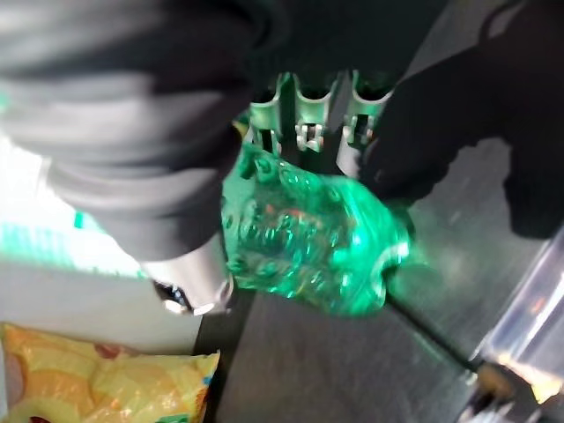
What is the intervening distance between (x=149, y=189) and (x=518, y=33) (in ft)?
0.701

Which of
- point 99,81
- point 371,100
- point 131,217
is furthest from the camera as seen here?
point 371,100

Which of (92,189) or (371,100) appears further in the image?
(371,100)

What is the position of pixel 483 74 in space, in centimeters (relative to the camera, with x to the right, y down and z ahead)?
(12.5, -8.8, 16.2)

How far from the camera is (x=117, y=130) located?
50 millimetres

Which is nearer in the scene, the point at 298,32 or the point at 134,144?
the point at 134,144

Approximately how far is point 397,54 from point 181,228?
0.435 feet

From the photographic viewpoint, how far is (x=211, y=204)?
0.076 meters

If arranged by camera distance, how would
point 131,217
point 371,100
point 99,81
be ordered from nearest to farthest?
point 99,81 < point 131,217 < point 371,100

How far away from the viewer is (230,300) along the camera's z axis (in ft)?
0.376

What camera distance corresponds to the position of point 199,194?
0.067 meters

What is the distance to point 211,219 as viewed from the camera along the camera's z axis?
8.0 cm

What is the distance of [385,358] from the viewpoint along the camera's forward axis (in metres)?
0.190

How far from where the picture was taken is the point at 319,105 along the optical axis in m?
0.141

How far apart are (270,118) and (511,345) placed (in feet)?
0.569

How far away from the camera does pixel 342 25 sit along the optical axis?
83mm

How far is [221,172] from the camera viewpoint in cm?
6.8

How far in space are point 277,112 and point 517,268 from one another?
0.479ft

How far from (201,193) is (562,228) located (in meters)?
0.164

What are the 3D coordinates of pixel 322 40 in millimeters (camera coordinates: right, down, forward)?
(16, -56, 84)

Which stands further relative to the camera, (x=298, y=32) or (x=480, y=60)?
(x=480, y=60)

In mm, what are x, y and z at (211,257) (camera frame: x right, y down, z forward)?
(-19, 11, 92)

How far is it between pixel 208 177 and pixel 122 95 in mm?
24
